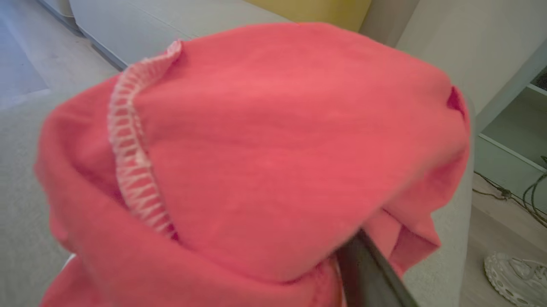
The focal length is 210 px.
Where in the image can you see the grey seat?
(26,192)

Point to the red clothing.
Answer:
(265,149)

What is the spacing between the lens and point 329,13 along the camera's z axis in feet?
2.748

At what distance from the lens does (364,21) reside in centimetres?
95.5

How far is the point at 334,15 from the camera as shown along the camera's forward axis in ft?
2.768
